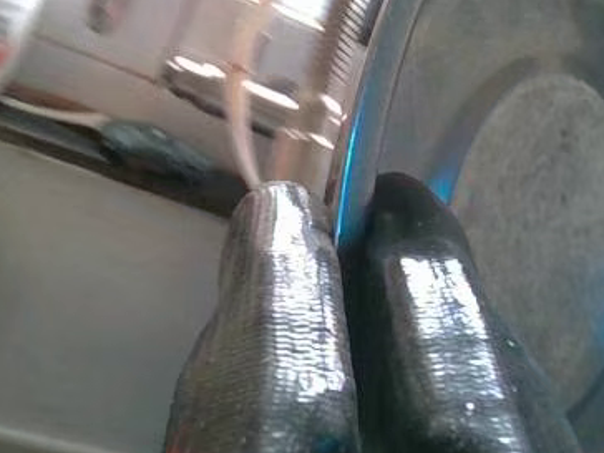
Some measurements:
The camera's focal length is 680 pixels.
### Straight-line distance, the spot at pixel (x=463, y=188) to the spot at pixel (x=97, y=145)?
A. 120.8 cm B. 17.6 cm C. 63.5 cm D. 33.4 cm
D. 33.4 cm

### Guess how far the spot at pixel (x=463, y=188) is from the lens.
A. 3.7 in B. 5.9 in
B. 5.9 in

